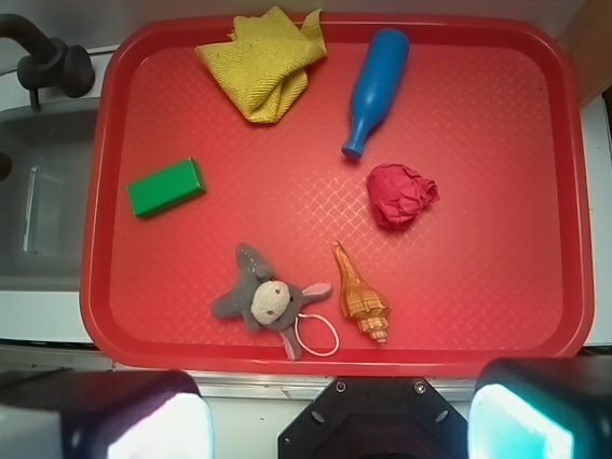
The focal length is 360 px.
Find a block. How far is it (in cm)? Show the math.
Pixel: (165, 187)
Edge pixels: (129, 205), (200, 173)
Size in the image = √((200 - 129)² + (205 - 173)²) = 78 px
Physical size ≈ 6.7 cm
Distance from the camera = focal length × physical size / size in the image = 360 × 6.7 / 78 = 30.9 cm
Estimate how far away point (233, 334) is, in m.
0.297
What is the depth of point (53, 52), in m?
0.299
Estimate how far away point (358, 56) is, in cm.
31.6
